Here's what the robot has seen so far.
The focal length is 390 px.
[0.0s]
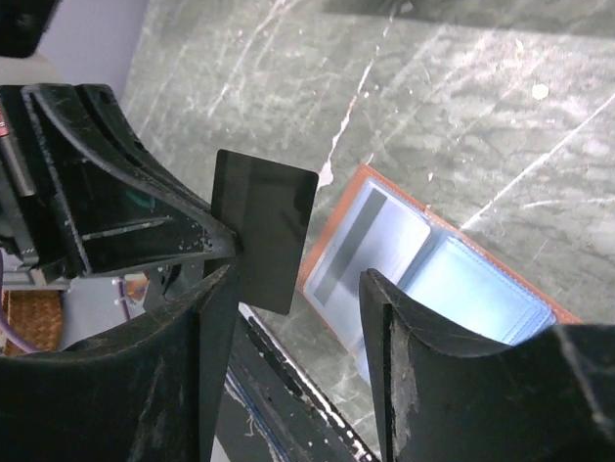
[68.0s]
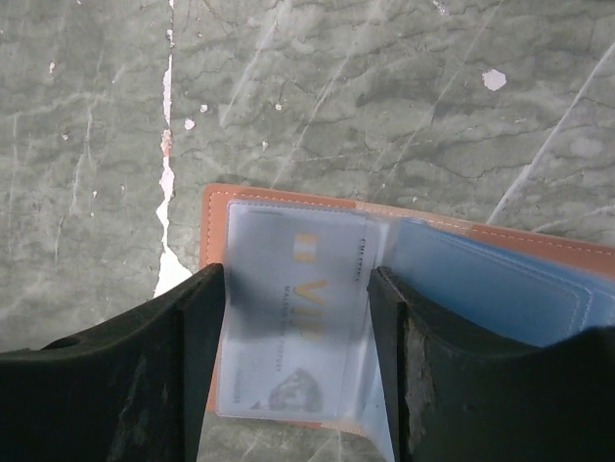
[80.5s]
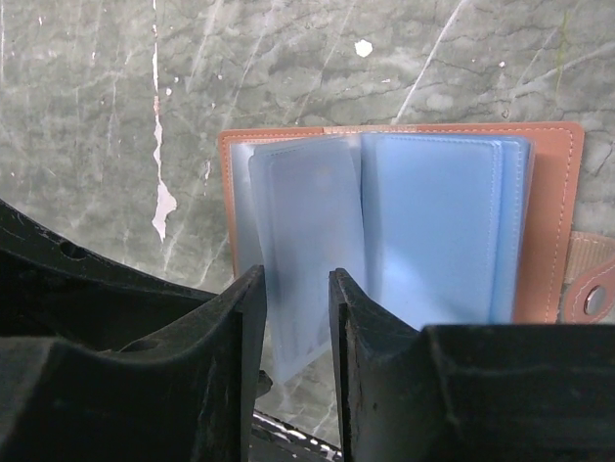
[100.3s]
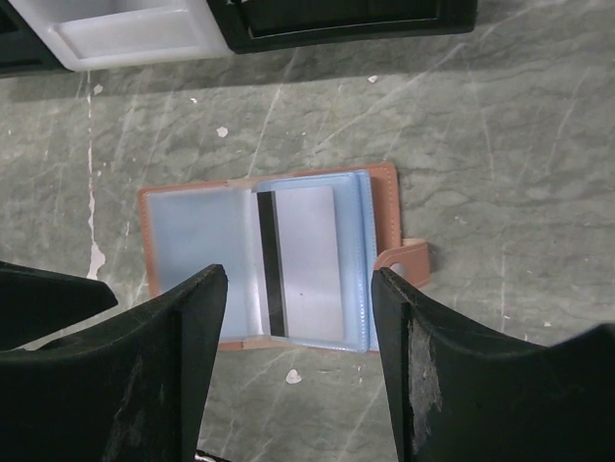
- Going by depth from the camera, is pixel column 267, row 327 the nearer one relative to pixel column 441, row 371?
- No.
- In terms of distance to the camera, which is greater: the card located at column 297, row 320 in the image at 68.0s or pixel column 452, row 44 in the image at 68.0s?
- the card located at column 297, row 320 in the image at 68.0s
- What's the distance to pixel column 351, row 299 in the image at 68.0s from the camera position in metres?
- Depth: 0.152 m.
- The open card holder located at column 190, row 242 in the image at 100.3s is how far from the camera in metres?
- Roughly 0.240 m from the viewpoint.
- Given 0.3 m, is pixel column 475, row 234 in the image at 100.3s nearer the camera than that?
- Yes.
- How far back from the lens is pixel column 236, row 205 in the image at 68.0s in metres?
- Roughly 0.147 m from the viewpoint.
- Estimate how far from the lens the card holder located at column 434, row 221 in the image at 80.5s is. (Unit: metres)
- Approximately 0.144 m.
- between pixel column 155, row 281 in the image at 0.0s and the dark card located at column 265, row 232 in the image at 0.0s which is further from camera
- Probably pixel column 155, row 281 in the image at 0.0s.
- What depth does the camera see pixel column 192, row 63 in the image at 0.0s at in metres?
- It's roughly 0.467 m from the lens.
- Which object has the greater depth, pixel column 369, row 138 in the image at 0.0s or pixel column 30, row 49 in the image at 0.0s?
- pixel column 369, row 138 in the image at 0.0s
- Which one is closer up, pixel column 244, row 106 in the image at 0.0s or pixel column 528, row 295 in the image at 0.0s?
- I'd say pixel column 528, row 295 in the image at 0.0s.
